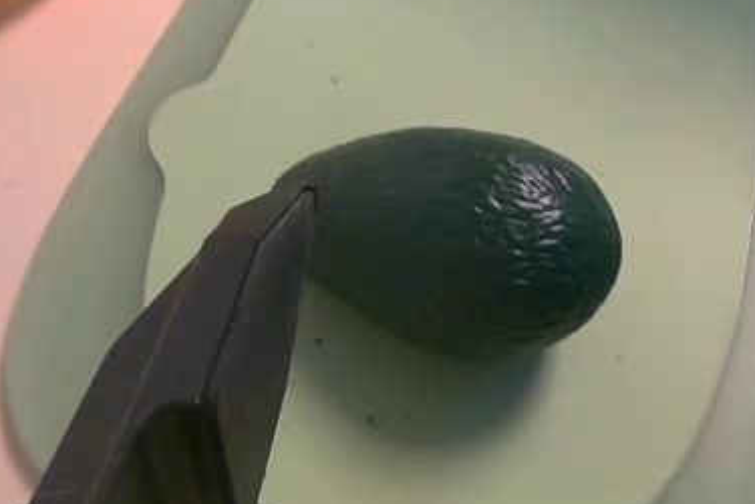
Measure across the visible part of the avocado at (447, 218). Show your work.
Real size ≈ 5.5 cm
Endpoints: (447, 128), (447, 357)
Size in the image = 357 − 128 = 229 px
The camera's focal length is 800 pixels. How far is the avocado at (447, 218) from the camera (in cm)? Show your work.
Distance from the camera = focal length × real size ÷ size in the image = 800 × 5.5 ÷ 229 = 19.2 cm
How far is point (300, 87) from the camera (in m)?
0.269
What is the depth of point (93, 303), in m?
0.227
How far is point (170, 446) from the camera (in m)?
0.080
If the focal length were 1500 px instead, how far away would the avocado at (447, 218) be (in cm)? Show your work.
Distance from the camera = focal length × real size ÷ size in the image = 1500 × 5.5 ÷ 229 = 36.0 cm
